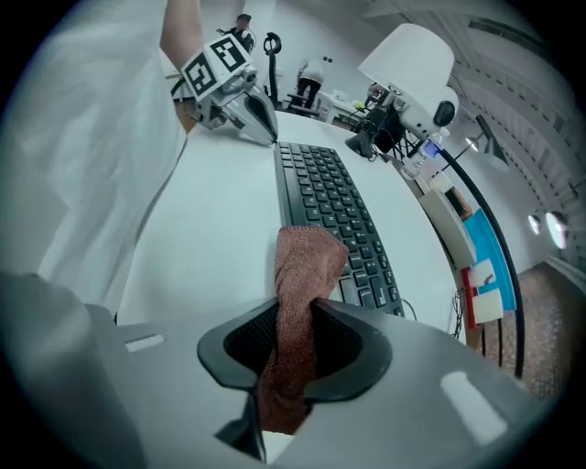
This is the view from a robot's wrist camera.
### What distance separates the cloth at (307, 266) from the camera? Roughly is fine. It may not be in the frame, in which case answer "unknown".
103 mm.

### how far is it the spot at (408, 247) to the spot at (181, 290)
Roughly is fine.
331 mm.

